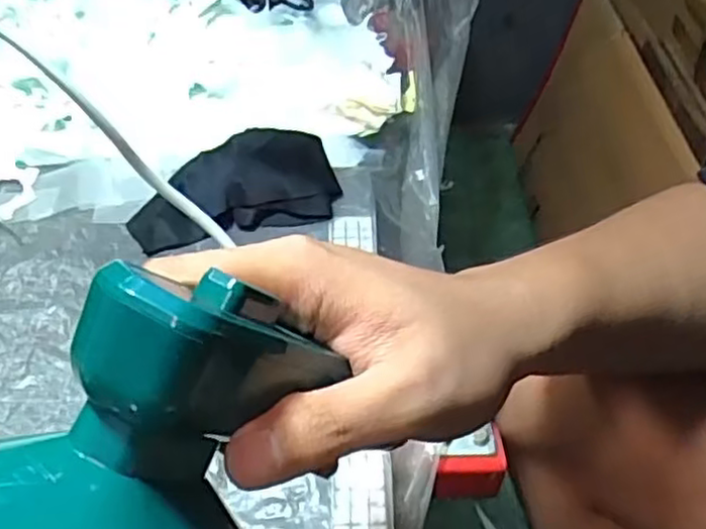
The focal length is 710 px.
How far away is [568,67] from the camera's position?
1.735m

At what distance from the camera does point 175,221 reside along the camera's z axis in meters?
0.516

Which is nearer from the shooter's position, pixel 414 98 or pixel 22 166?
pixel 22 166

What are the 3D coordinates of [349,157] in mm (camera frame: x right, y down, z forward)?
(-3, -92, 616)

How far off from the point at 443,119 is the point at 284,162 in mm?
213

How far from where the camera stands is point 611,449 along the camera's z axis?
1.281 feet

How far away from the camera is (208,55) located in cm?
67.7

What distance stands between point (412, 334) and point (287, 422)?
0.051m

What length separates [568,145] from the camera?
179.7cm

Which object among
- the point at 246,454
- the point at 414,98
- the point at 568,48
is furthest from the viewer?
the point at 568,48

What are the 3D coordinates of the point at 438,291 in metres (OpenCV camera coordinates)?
(0.029, 0.009, 0.243)

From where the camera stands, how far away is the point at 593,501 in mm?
426

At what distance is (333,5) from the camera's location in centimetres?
71.4

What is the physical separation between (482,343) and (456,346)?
0.015 m

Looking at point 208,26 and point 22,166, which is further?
point 208,26

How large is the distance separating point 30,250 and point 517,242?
144.8 cm

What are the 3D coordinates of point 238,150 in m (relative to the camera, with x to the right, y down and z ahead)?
(-0.088, -0.088, 0.548)

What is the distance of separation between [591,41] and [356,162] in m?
1.294

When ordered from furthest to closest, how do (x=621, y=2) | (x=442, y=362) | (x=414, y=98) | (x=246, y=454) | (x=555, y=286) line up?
(x=621, y=2) → (x=414, y=98) → (x=555, y=286) → (x=442, y=362) → (x=246, y=454)

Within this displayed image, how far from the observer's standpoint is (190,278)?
8.16 inches

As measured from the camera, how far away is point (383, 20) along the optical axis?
0.704 m

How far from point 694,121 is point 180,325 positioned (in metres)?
1.291

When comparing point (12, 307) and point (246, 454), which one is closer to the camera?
point (246, 454)
